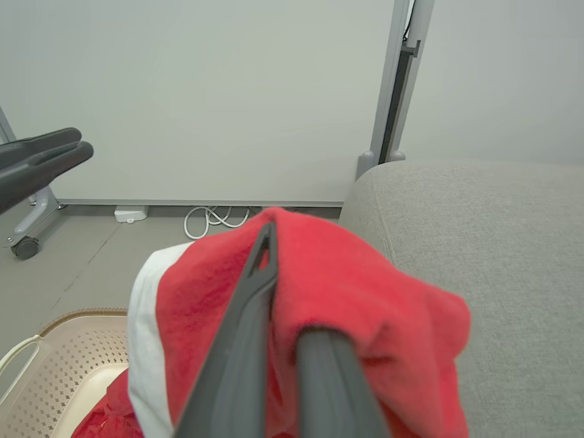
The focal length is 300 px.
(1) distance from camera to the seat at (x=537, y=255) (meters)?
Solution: Around 0.297 meters.
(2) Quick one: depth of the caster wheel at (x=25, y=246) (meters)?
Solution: It's roughly 0.774 meters from the lens.
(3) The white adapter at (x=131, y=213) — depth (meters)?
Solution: The depth is 0.912 meters.
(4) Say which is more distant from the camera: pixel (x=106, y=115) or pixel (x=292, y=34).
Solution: Probably pixel (x=106, y=115).
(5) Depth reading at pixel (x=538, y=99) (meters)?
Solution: Depth: 0.677 meters.
